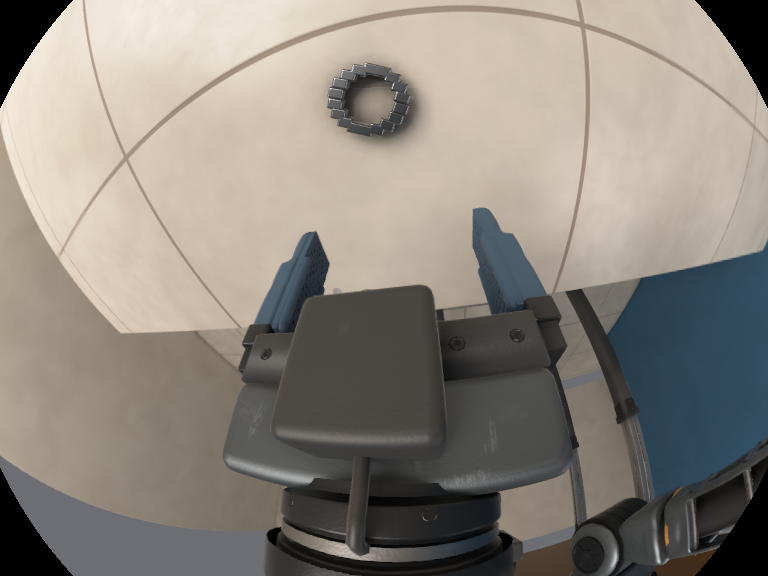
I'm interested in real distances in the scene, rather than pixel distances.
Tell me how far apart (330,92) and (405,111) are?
0.07 m

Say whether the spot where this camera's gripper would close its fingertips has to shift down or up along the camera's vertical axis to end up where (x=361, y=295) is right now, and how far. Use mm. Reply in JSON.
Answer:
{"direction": "down", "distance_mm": 33}

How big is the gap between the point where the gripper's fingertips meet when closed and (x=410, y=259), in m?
0.18

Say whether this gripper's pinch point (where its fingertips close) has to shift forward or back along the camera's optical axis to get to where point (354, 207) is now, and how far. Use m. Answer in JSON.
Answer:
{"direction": "forward", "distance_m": 0.128}

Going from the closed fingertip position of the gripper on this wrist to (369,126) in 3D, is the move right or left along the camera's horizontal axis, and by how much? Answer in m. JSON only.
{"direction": "left", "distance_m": 0.020}

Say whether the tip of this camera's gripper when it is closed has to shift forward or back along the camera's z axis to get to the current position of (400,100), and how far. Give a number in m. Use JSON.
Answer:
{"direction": "forward", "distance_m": 0.026}

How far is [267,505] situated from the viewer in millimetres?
2182

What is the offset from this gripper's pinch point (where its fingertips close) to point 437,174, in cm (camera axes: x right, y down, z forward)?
(5.0, -9.0, 9.5)

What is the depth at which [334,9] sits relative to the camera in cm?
12.7

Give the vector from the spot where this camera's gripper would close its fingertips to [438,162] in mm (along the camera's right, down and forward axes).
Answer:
(50, -99, 86)

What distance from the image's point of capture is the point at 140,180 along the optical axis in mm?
233

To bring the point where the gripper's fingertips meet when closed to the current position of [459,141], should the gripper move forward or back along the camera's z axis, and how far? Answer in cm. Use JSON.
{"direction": "forward", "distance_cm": 6.7}

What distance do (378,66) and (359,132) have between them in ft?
0.22

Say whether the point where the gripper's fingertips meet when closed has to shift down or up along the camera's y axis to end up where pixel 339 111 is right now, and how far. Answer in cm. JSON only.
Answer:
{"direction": "up", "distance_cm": 12.7}

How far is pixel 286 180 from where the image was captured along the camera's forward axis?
0.26 m

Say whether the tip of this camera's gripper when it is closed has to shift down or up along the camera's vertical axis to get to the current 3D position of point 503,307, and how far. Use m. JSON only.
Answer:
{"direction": "down", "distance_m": 0.040}

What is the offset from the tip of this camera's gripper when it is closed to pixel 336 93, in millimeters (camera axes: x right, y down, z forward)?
(-49, -139, 22)

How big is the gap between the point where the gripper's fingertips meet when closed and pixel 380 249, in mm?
171

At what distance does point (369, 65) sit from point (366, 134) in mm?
67

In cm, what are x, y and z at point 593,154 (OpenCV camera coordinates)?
(25.0, -15.9, 20.2)
